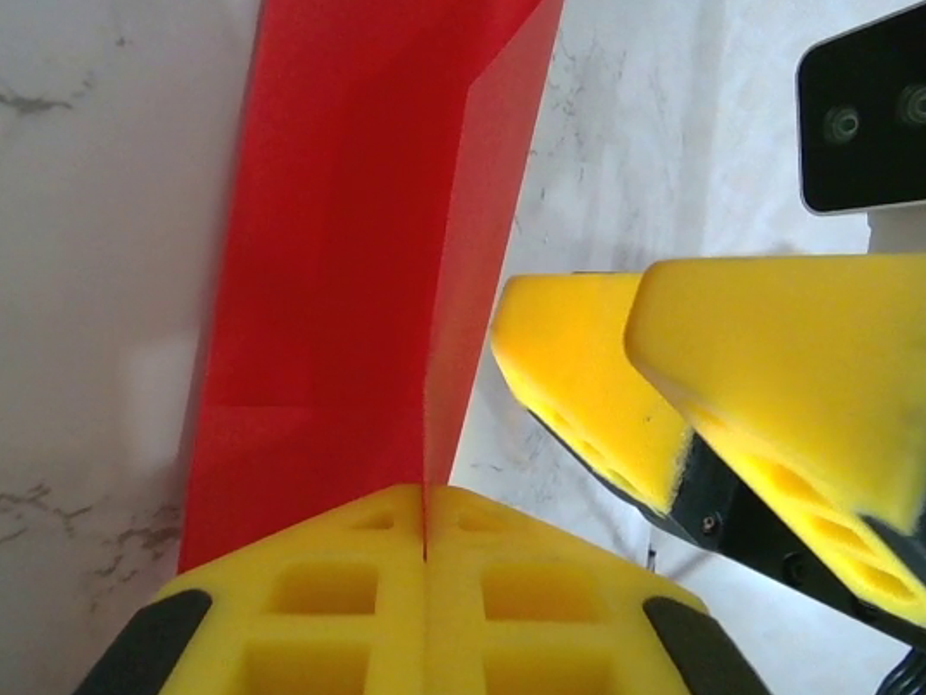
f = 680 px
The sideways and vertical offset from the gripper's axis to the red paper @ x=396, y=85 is 0.6 cm to the left and 4.9 cm up.
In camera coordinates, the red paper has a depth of 11.8 cm.
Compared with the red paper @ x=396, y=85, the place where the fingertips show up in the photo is lower.
